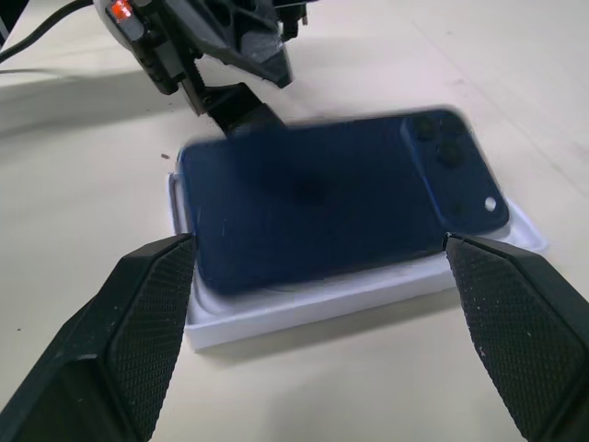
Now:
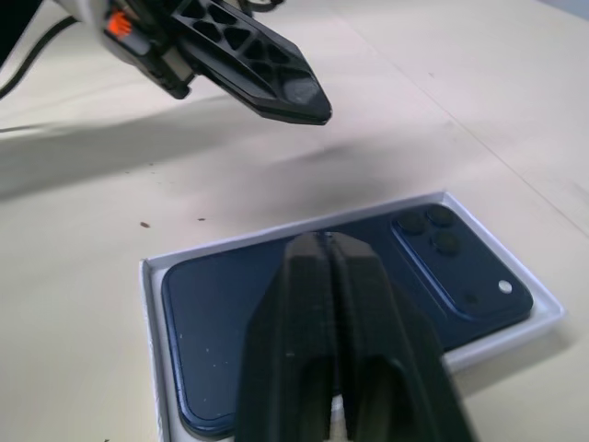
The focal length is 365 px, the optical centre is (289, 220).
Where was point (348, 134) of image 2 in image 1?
[360, 86]
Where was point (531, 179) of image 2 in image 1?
[535, 136]
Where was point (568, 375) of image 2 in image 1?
hidden
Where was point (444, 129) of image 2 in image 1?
[454, 86]
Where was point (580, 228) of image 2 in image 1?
[575, 183]
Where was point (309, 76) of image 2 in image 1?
moved
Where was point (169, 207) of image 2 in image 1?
hidden
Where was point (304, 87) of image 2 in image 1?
moved
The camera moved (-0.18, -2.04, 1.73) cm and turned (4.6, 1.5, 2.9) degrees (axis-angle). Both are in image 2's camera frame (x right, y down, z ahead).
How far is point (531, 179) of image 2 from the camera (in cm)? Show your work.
In image 1: (535, 136)
Lens distortion: small
Without the rotation = (535, 136) rotated by (-4.6, -1.5, -2.9) degrees = (514, 156)
Disparity in y = 156 - 179 = -23 px
Pixels from centre = 156 - 220 = -64 px
Depth = (focal length * move down - pixels from centre * move ahead) / disparity = (365 * (-2.04) - (-64) * 1.73) / (-23) = (-744.6 - (-110.72)) / (-23) = -633.88 / (-23) = 27.6 cm
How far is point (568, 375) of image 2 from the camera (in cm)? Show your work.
In image 1: hidden, so can't triangulate
Estimated depth ≈ 16.1 cm
